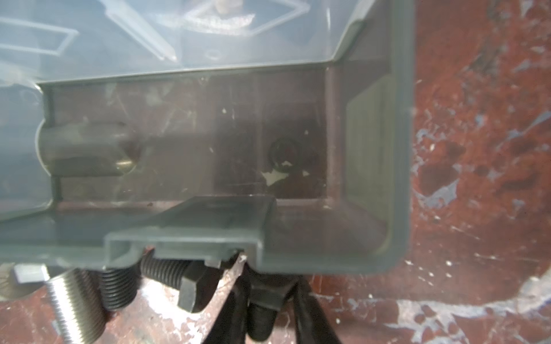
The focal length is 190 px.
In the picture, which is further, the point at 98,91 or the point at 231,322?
the point at 98,91

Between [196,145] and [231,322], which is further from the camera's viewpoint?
[196,145]

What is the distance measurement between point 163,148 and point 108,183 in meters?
0.034

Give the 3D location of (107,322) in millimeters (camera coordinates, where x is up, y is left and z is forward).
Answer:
(-77, 89, 107)

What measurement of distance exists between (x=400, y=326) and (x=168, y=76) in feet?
0.527

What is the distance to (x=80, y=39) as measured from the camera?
66mm

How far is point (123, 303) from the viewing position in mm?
94

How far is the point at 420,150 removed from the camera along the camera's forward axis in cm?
8.9

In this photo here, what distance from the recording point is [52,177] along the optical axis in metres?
0.100

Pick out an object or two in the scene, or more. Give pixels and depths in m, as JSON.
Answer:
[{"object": "screw", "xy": [262, 312], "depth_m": 0.080}]

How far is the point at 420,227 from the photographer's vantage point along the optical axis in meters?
0.091

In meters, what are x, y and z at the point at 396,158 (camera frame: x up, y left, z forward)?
(0.003, -0.030, 0.045)

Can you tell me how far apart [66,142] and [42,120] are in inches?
0.52

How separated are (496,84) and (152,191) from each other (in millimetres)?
165

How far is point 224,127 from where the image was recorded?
0.309ft

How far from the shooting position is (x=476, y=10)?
0.083m

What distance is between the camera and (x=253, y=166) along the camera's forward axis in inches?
3.70
